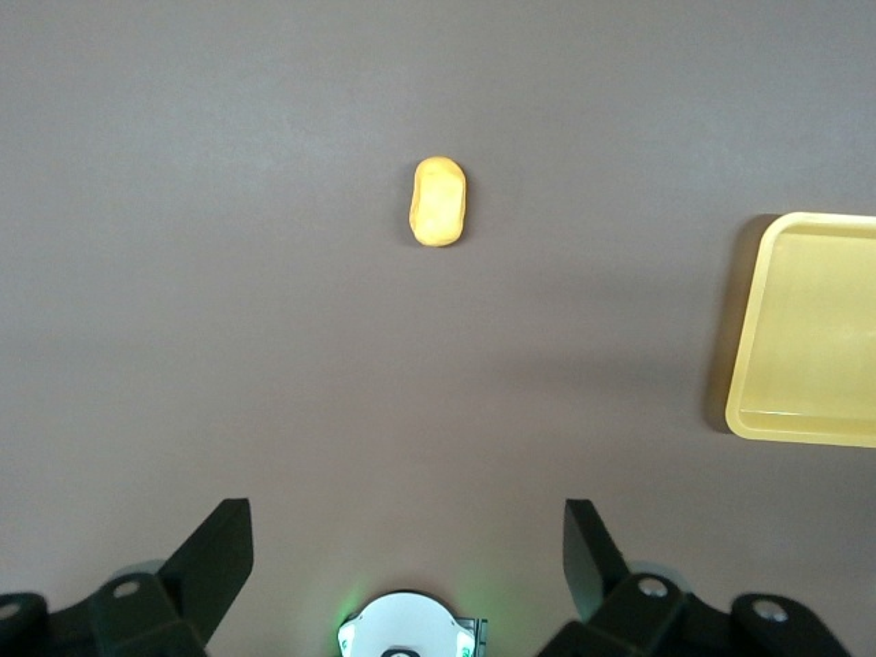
The real-world length of the potato at (441, 203) comes to approximately 0.092 m.
The breadth of the potato at (441, 203) is about 0.057 m.
The range from the camera to the tray at (745, 342) is 0.598 m.
The direct distance between the tray at (745, 342) and the potato at (441, 203) works out to 0.378 m.
